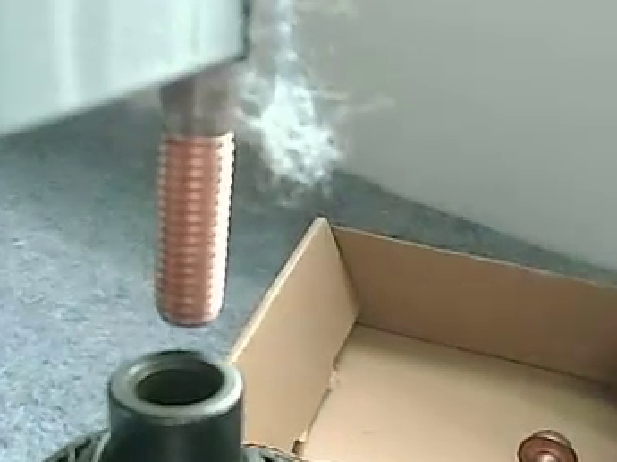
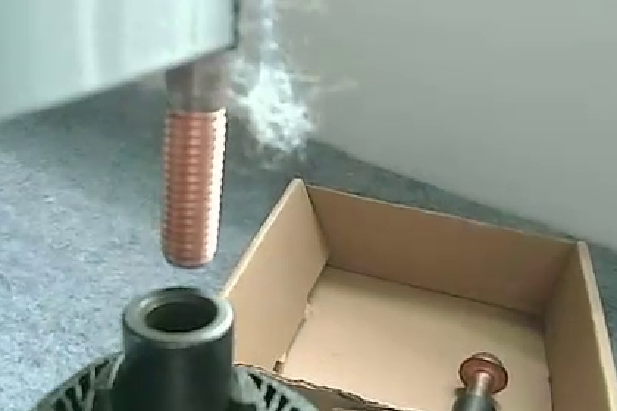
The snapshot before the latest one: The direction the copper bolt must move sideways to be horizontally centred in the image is right.
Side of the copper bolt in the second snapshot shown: left.
